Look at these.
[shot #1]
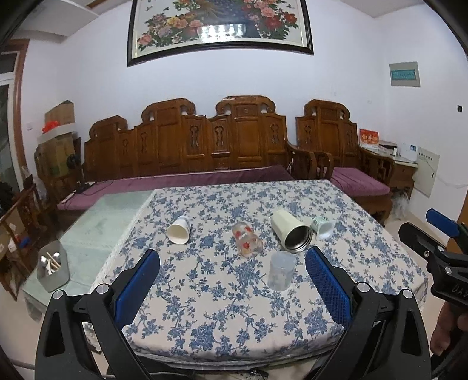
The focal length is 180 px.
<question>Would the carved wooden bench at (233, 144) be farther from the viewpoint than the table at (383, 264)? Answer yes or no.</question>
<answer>yes</answer>
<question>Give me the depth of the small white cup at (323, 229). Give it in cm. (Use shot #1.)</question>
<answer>about 51 centimeters</answer>
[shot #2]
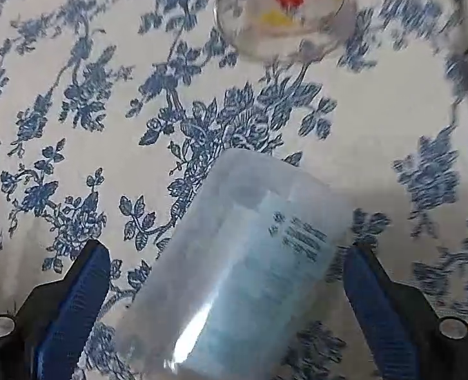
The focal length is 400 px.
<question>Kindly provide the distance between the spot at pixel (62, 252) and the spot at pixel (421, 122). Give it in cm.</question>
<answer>about 19 centimeters</answer>
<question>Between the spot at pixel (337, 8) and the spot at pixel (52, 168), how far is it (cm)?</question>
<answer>about 18 centimeters</answer>
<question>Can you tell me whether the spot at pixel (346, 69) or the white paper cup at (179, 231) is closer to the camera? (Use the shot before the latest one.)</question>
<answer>the white paper cup at (179, 231)</answer>
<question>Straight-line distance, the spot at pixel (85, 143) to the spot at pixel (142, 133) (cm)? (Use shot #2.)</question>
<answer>about 4 centimeters</answer>
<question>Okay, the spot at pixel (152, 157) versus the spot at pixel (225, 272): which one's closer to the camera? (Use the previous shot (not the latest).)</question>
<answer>the spot at pixel (225, 272)</answer>
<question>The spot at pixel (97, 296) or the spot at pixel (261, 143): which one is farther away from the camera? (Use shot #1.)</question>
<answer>the spot at pixel (261, 143)</answer>
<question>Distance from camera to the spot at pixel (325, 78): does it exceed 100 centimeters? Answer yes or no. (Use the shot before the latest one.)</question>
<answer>yes</answer>
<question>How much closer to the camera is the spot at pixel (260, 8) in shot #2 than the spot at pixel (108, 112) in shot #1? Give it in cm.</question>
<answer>125 centimeters</answer>
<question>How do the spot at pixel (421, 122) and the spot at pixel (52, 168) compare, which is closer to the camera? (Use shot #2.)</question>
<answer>the spot at pixel (421, 122)</answer>
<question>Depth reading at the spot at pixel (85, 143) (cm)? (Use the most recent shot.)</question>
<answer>about 21 centimeters</answer>
